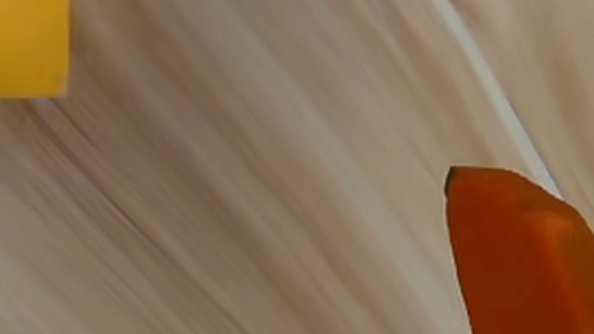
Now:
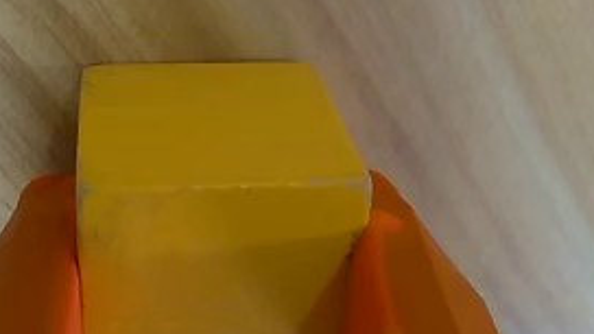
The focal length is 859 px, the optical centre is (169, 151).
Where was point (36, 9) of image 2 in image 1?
out of view
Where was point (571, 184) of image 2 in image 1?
[243, 13]
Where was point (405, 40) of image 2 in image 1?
out of view
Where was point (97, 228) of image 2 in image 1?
out of view
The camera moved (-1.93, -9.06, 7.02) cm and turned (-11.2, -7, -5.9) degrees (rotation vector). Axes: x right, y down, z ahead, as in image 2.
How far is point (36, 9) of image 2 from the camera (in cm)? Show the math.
Same point in image 1: out of view, so can't triangulate
Estimated depth ≈ 13.5 cm
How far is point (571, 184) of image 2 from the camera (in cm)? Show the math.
Same point in image 1: (243, 13)
Lens distortion: small
With the camera's turn undone = (243, 13) rotated by (11.2, 7, 5.9) degrees = (381, -157)
Parallax in y = -157 - 184 = -341 px
Pixels from centre = -157 - 151 = -308 px
Depth = (focal length × move down - pixels from centre × move ahead) / parallax = (859 × (-9.06) - (-308) × 7.02) / (-341) = (-7782.54 - (-2162.16)) / (-341) = -5620.38 / (-341) = 16.5 cm
